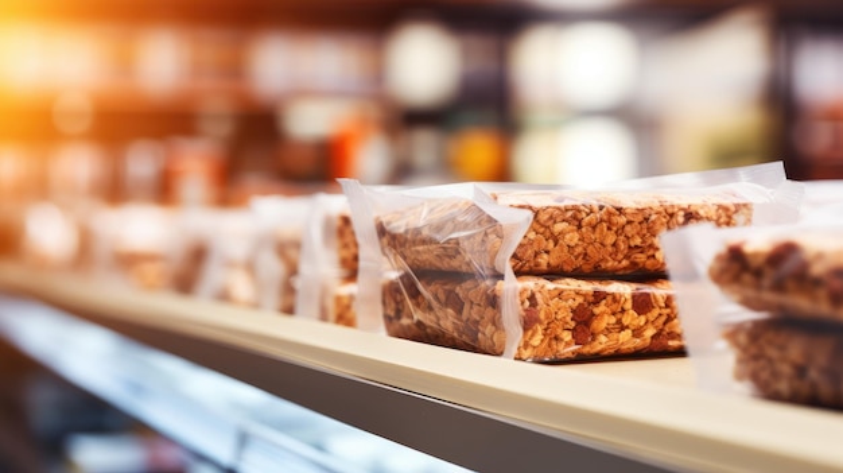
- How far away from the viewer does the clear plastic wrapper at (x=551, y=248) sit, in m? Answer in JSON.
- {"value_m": 0.505}
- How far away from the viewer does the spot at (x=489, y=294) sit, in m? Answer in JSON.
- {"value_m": 0.500}
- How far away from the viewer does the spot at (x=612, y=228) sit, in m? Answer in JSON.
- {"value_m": 0.507}
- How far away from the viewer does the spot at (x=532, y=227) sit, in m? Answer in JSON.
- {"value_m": 0.504}
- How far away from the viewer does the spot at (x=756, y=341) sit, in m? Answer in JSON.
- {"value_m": 0.453}
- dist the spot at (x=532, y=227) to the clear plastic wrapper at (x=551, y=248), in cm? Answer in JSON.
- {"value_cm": 0.9}
